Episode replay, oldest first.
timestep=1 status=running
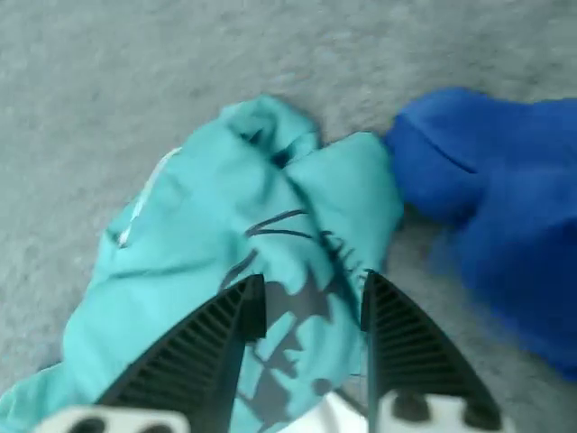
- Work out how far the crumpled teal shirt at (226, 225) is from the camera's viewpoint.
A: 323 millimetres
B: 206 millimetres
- B: 206 millimetres
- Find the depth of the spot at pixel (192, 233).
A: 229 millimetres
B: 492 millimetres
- A: 229 millimetres
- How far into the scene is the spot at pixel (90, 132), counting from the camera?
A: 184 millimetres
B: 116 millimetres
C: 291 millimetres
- C: 291 millimetres
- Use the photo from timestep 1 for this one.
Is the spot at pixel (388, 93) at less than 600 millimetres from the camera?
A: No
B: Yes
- B: Yes
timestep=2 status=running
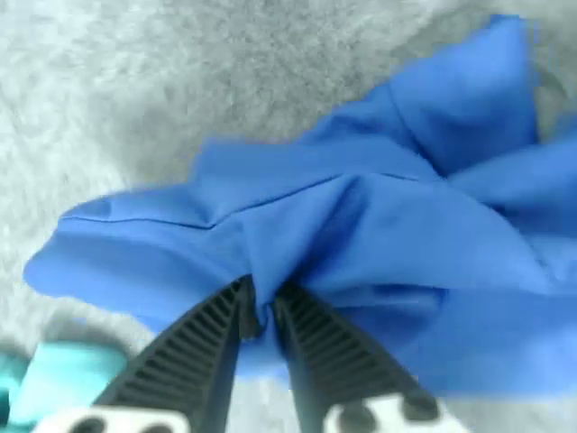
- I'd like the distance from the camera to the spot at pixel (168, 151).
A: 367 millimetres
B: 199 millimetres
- B: 199 millimetres
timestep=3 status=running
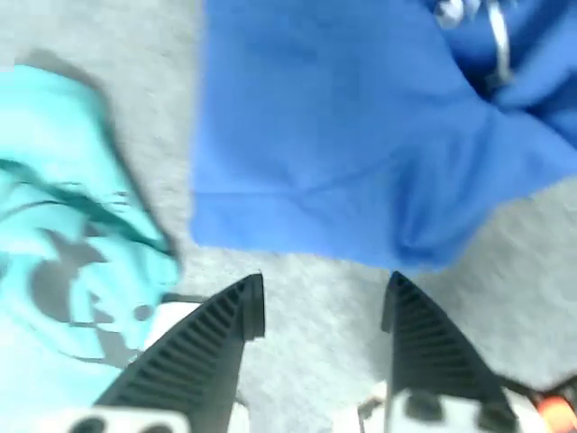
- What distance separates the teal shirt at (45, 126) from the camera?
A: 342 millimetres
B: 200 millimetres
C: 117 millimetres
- B: 200 millimetres
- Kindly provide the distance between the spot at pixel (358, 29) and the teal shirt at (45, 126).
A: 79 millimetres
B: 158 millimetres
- B: 158 millimetres
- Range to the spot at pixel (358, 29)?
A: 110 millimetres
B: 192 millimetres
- B: 192 millimetres
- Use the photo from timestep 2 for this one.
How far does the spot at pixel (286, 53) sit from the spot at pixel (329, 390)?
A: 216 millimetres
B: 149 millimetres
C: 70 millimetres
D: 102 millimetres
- B: 149 millimetres
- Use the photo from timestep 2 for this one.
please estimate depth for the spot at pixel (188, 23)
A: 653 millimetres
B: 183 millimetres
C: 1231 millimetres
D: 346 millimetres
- B: 183 millimetres
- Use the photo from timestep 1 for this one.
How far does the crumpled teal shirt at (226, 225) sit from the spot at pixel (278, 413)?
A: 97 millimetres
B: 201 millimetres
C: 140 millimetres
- A: 97 millimetres
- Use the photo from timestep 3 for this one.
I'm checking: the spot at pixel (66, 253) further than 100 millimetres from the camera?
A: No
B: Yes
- B: Yes
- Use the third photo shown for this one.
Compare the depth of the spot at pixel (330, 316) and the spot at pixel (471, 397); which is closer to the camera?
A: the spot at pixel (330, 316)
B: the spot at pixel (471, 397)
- B: the spot at pixel (471, 397)
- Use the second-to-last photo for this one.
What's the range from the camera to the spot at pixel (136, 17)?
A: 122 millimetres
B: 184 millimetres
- B: 184 millimetres
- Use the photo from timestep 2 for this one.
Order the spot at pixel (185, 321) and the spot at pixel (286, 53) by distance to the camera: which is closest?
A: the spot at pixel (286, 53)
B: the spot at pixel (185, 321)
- B: the spot at pixel (185, 321)
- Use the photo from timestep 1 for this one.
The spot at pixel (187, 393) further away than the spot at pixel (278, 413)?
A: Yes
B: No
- B: No
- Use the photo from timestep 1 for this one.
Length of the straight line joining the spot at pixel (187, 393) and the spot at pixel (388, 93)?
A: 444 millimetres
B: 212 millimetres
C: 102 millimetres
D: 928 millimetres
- B: 212 millimetres
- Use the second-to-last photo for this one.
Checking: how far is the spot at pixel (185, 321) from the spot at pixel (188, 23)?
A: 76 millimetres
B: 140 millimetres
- B: 140 millimetres
